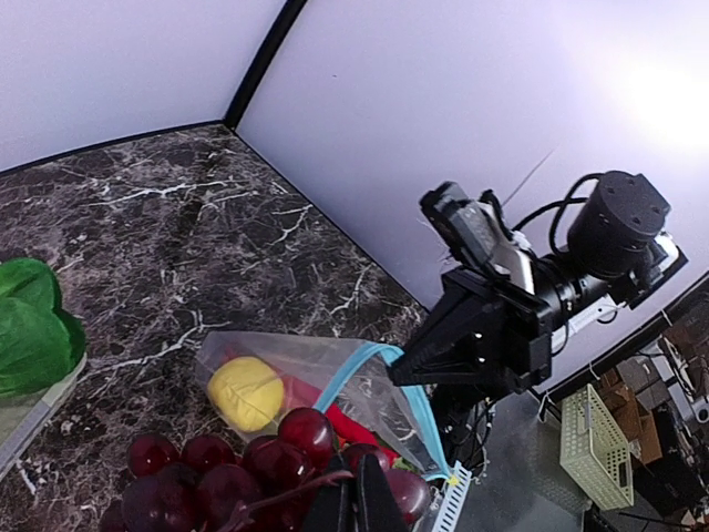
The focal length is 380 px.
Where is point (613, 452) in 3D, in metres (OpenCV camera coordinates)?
(0.720, 0.497, 0.759)

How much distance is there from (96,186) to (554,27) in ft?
2.659

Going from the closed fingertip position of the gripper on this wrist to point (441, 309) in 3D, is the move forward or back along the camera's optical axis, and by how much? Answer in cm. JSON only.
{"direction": "forward", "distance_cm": 16.6}

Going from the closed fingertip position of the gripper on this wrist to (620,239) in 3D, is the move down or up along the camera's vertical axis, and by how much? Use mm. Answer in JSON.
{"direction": "up", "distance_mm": 72}

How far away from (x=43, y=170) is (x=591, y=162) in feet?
3.019

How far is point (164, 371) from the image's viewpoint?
39.2 cm

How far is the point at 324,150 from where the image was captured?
80.8 centimetres

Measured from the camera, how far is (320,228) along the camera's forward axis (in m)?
0.741

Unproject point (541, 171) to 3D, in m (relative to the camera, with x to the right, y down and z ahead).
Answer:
(0.363, -0.178, 0.624)

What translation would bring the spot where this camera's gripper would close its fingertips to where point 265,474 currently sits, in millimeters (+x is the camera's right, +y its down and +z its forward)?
(-27, 9, 10)

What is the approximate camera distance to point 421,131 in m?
0.700

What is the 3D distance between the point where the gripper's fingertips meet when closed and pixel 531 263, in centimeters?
19.3

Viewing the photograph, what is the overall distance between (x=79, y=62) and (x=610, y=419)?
1314mm

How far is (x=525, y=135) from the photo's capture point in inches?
24.11

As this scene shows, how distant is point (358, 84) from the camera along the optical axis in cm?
71.8

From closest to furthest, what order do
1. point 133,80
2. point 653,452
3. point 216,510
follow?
1. point 216,510
2. point 133,80
3. point 653,452

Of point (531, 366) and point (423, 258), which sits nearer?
point (531, 366)

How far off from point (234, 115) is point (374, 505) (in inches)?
36.52

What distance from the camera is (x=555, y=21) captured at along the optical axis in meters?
0.501

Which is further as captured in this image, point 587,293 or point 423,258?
point 423,258

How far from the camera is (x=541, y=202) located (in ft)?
2.116

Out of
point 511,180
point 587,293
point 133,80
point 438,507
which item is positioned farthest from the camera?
point 511,180

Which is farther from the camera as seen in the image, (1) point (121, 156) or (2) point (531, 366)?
(1) point (121, 156)

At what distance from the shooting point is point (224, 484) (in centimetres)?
9.4

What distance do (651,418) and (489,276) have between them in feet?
12.026

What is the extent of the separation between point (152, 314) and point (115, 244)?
0.394ft

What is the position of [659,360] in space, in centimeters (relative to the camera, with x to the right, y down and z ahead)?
(66.0, 19.5, 58.9)
